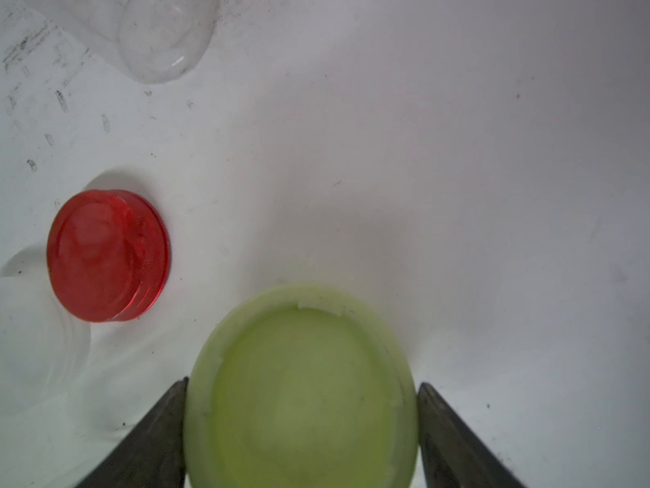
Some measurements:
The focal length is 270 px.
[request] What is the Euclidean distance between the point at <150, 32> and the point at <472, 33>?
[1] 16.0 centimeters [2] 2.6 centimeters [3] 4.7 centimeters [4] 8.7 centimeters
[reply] [1]
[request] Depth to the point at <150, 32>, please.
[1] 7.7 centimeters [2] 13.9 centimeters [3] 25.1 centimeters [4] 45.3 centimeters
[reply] [2]
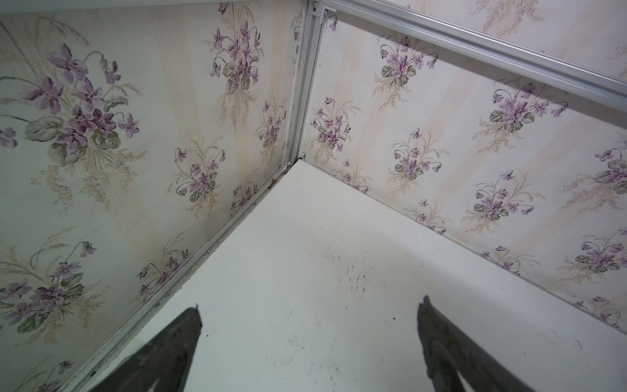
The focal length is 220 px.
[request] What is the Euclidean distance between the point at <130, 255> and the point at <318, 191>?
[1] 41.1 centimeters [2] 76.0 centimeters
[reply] [1]
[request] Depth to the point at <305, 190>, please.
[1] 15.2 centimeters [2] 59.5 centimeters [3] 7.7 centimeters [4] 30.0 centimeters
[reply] [2]
